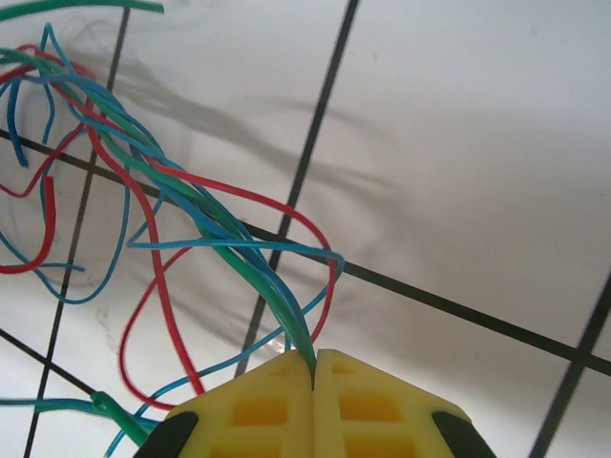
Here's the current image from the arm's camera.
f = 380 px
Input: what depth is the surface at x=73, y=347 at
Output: 17.9 cm
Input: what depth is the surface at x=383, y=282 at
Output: 12.7 cm
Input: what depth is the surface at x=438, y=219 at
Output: 12.0 cm
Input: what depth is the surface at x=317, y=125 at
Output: 13.3 cm
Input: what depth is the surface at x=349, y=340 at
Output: 13.1 cm
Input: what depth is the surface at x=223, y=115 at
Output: 14.6 cm
